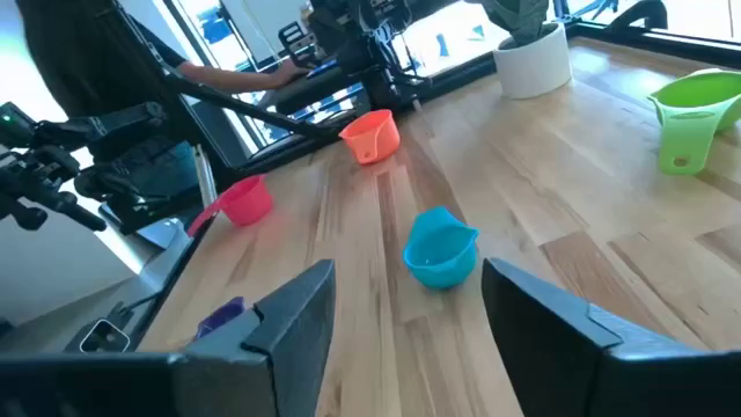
In cm, what are the coordinates of the green measuring cup in a camera-aligned frame (x right, y down, z forward) whose origin is the gripper's fingertip point? -> (28.6, -12.4, 23.1)
